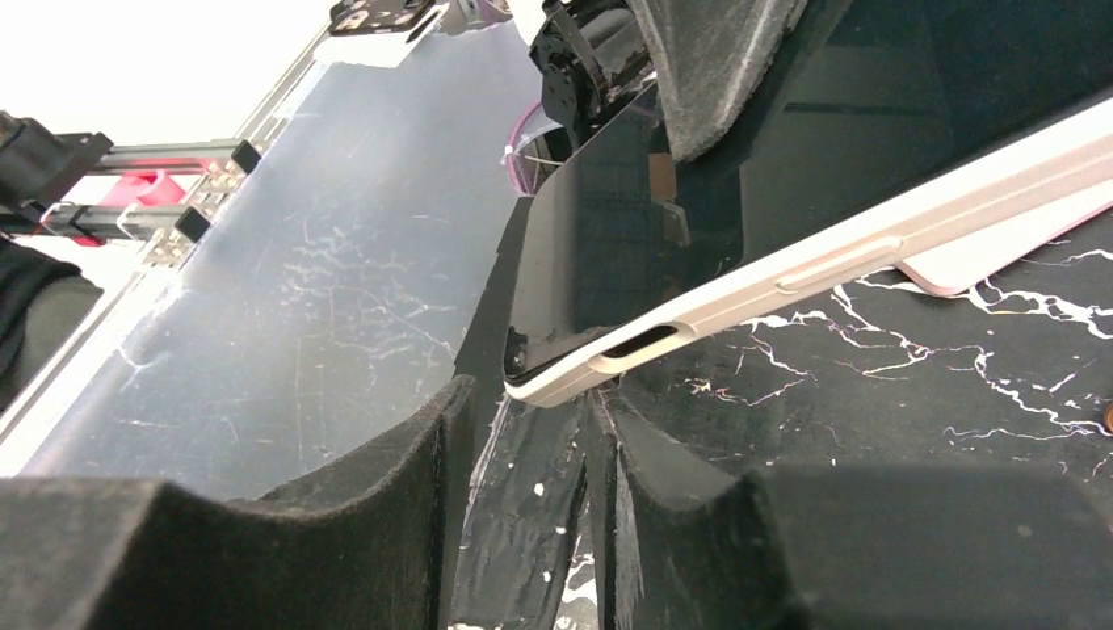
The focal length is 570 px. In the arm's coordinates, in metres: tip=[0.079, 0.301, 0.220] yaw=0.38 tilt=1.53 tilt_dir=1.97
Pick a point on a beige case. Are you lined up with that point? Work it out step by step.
Beige case: pixel (1057, 163)
Going straight down, the gripper lands at: (527, 388)
Error right in the image ≈ 0.084 m
Error up in the image ≈ -0.027 m (as if seen from straight overhead; perspective puts the point's pixel above the landing spot)
Image right, in the arm's axes = (cos(yaw), sin(yaw)) = (cos(0.38), sin(0.38)) = (0.929, 0.371)
Image up, in the arm's axes = (-sin(yaw), cos(yaw)) = (-0.371, 0.929)
Move = error right · image right + error up · image up = 0.084 · (0.929, 0.371) + (-0.027) · (-0.371, 0.929) = (0.088, 0.006) m
New position = tip + move = (0.079, 0.301) + (0.088, 0.006) = (0.167, 0.307) m
Distance to move = √(0.088² + 0.006²) = 0.088 m
Lined up (within 0.02 m)? 0.088 ≥ 0.02, so no
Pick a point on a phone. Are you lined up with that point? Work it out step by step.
Phone: pixel (918, 127)
Going straight down, the gripper lands at: (527, 388)
Error right in the image ≈ 0.075 m
Error up in the image ≈ -0.014 m (as if seen from straight overhead; perspective puts the point's pixel above the landing spot)
Image right, in the arm's axes = (cos(yaw), sin(yaw)) = (cos(0.38), sin(0.38)) = (0.929, 0.371)
Image up, in the arm's axes = (-sin(yaw), cos(yaw)) = (-0.371, 0.929)
Move = error right · image right + error up · image up = 0.075 · (0.929, 0.371) + (-0.014) · (-0.371, 0.929) = (0.075, 0.015) m
New position = tip + move = (0.079, 0.301) + (0.075, 0.015) = (0.154, 0.316) m
Distance to move = √(0.075² + 0.015²) = 0.076 m
Lined up (within 0.02 m)? 0.076 ≥ 0.02, so no
